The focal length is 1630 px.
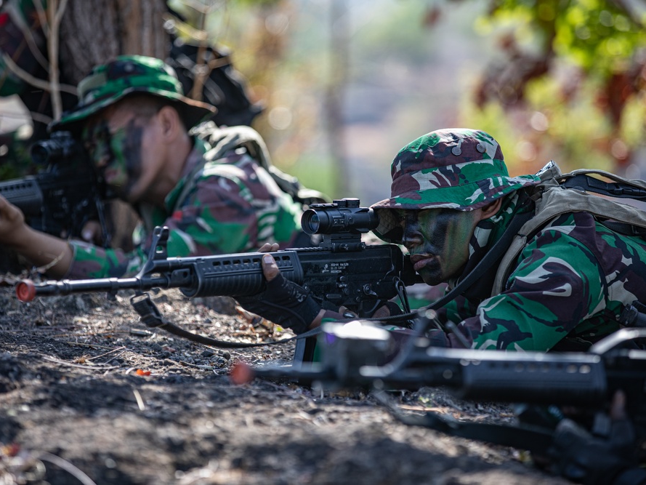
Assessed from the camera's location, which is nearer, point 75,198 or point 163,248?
point 163,248

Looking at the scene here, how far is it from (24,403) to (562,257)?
244 centimetres

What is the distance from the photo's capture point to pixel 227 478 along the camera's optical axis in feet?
16.1

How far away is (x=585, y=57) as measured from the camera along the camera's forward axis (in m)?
20.6

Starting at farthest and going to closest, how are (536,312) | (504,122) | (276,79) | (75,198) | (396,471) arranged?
(504,122)
(276,79)
(75,198)
(536,312)
(396,471)

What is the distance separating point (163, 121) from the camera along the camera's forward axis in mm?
12392

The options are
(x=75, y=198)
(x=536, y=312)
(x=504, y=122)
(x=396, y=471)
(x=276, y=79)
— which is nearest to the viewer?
(x=396, y=471)

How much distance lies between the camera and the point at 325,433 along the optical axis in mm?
5336

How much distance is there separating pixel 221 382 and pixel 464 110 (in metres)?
29.9

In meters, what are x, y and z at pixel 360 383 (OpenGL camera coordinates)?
(0.12, -0.44, -5.11)

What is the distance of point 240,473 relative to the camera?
4.98 meters

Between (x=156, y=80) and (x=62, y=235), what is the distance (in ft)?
4.78

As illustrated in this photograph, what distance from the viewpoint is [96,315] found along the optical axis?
10.2 metres

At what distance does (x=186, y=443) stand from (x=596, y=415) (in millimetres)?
1401

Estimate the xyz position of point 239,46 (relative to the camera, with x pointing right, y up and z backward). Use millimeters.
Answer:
(-1394, 3261, -27227)

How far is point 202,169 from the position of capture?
12058 mm

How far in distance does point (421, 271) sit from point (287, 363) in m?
0.93

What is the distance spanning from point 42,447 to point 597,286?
289cm

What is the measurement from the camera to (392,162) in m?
8.38

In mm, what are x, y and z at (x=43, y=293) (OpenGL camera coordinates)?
(-1115, -203, -6517)

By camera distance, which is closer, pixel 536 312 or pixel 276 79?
pixel 536 312

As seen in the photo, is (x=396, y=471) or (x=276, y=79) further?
(x=276, y=79)

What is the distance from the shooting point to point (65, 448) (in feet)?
16.7
